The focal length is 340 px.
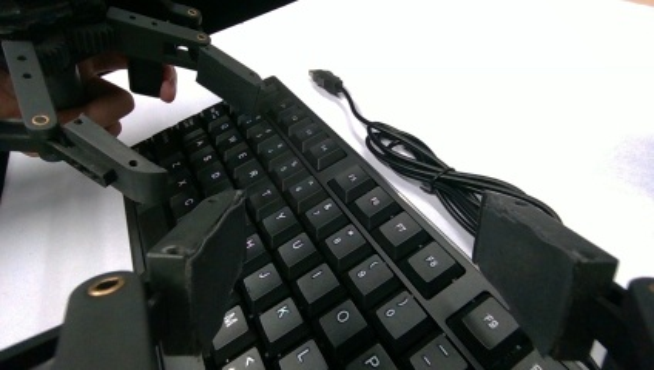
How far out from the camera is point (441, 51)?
0.274 m

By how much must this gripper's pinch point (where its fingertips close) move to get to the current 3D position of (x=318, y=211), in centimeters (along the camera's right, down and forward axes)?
(-1.3, 0.6, 4.5)

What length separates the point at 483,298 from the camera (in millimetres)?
117

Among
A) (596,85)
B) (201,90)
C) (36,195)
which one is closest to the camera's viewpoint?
(596,85)

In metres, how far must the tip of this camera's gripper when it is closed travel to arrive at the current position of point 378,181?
0.057

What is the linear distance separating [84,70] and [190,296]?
19.5cm

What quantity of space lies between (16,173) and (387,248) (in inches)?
12.12

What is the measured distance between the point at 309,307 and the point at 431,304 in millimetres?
45

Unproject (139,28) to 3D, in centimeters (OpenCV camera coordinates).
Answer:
(-9.8, -8.2, 17.4)

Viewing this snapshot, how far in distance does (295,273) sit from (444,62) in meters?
0.208

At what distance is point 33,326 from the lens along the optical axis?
17.0 cm

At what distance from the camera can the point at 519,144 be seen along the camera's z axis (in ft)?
0.628

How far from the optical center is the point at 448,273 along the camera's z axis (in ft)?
0.412

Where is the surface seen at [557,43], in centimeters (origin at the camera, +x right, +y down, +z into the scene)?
(17.5, -10.7, 25.2)

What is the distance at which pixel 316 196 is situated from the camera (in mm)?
166

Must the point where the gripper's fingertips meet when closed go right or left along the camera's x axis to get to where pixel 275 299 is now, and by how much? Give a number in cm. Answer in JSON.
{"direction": "left", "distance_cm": 2.9}

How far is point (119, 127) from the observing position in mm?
209

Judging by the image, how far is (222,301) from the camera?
73 millimetres

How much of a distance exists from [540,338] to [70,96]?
232 millimetres

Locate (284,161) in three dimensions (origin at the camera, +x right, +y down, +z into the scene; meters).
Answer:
(-0.024, -0.013, 0.188)

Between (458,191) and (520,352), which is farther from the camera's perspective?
(458,191)

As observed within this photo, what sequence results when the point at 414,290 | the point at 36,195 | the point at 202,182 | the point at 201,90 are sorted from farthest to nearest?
the point at 201,90
the point at 36,195
the point at 202,182
the point at 414,290

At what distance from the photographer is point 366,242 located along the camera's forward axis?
141mm

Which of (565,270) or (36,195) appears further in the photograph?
(36,195)

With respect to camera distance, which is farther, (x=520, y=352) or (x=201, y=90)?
(x=201, y=90)

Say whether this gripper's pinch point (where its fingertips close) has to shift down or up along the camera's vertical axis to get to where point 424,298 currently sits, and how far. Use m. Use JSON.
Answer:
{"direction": "down", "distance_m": 0.036}

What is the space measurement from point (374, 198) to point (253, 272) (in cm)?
6.3
